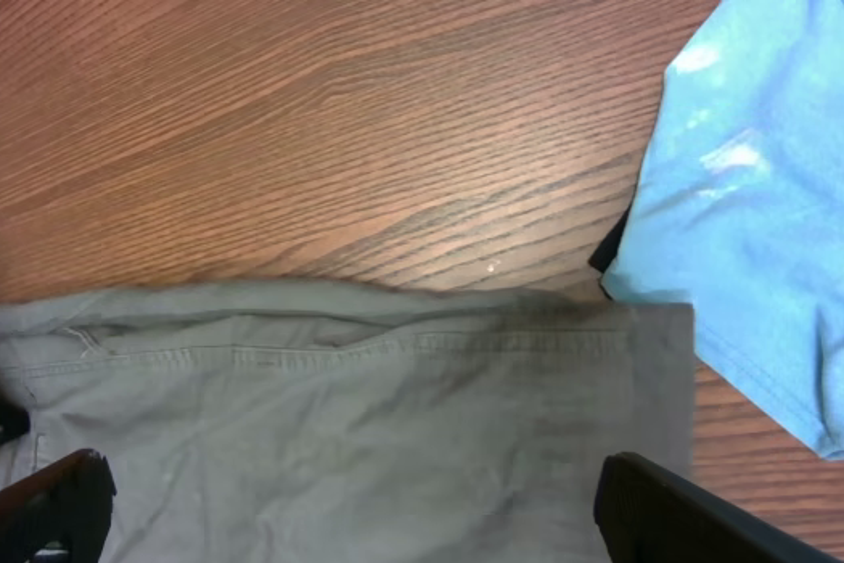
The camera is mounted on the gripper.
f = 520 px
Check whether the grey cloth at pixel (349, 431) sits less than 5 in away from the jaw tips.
No
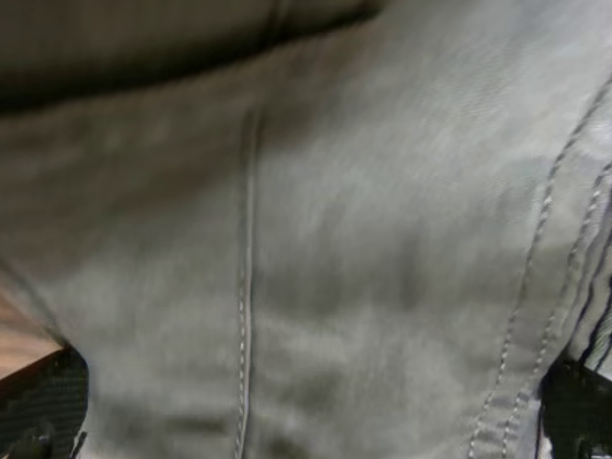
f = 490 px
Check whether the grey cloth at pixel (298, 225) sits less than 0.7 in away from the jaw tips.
No
